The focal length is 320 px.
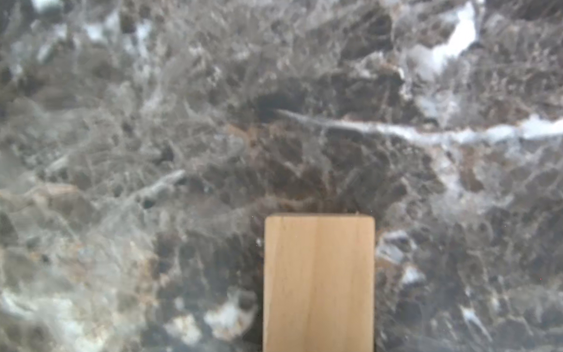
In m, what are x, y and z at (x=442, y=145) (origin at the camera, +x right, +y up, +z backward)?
(0.051, 0.009, -0.095)

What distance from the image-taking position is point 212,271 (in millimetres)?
101

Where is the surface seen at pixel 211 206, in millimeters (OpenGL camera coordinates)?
(-21, -9, -102)

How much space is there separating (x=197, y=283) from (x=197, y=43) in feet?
0.231

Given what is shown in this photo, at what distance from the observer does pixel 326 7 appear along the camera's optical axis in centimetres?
10.1

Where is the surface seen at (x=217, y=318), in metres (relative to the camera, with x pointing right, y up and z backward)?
(-0.019, -0.042, -0.100)

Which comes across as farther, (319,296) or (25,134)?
(25,134)

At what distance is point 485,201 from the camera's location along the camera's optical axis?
0.093m

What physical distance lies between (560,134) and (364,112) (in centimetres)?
6.2

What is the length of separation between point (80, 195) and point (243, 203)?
0.169 ft

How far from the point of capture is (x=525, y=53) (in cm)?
9.4

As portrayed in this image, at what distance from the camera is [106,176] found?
0.347ft

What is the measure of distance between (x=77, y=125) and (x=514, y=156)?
0.452ft

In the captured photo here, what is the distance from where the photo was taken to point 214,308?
10.0cm

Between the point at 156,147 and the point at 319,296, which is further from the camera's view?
the point at 156,147

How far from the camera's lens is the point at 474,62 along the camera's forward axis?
95 millimetres

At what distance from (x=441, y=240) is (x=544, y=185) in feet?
0.119

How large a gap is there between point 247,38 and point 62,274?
0.090 meters

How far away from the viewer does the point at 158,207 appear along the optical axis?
10.4 centimetres

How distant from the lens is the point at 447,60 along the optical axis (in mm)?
96
